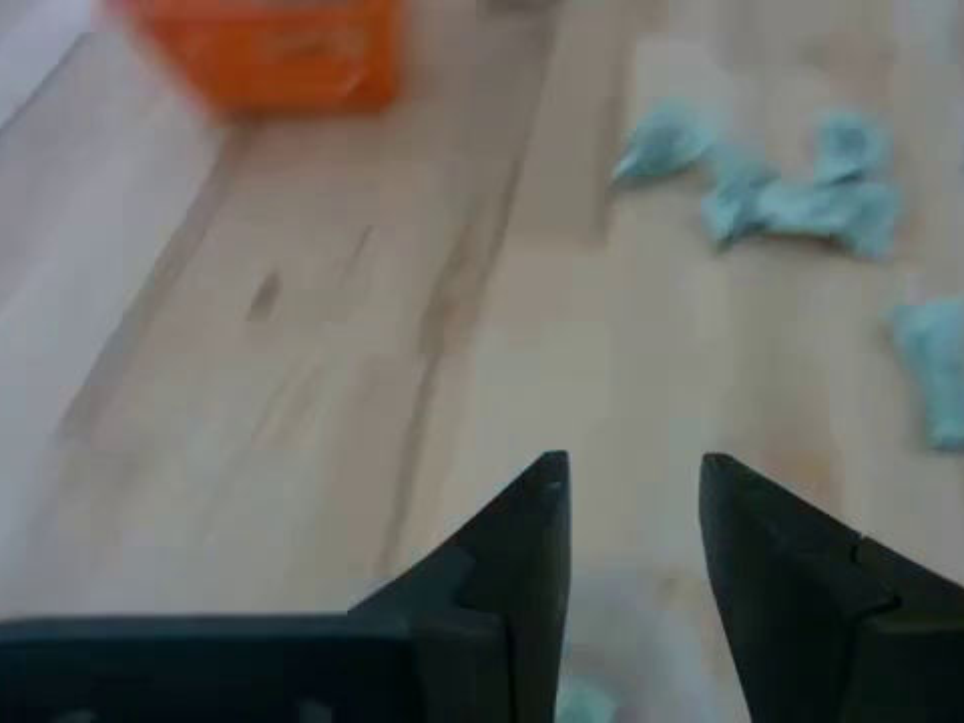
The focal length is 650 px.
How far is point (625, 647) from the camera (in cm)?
18.8
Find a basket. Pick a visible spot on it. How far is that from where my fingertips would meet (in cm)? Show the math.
Where the fingertips would meet: pixel (638, 481), depth ≈ 11.0 cm
Basket: pixel (272, 57), depth ≈ 26.9 cm
Ahead = object depth - fingertip depth = 26.9 - 11.0 = 15.9 cm
Right of the fingertips ≈ -13.8 cm
Down from the fingertips ≈ -14.9 cm
Straight-line distance = sqrt(ahead^2 + right^2 + down^2) = sqrt(15.9^2 + (-13.8)^2 + (-14.9)^2) = 25.8 cm
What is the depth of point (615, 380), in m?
0.234
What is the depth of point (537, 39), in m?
0.338
